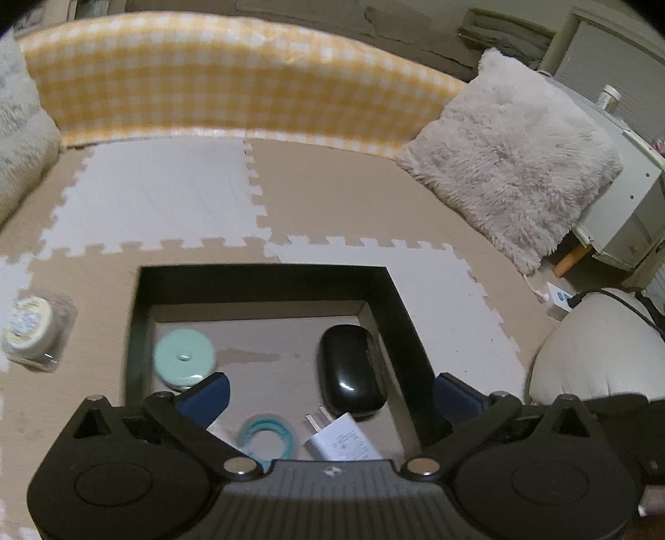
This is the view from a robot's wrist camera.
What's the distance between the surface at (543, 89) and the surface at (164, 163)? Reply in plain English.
The distance of the surface at (543, 89) from the surface at (164, 163) is about 0.675 m.
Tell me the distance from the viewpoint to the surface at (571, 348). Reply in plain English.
Judging by eye, the surface at (571, 348) is 0.274 m from the camera.
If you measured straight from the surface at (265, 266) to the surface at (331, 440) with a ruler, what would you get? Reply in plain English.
The straight-line distance between the surface at (265, 266) and the surface at (331, 440) is 0.132 m.
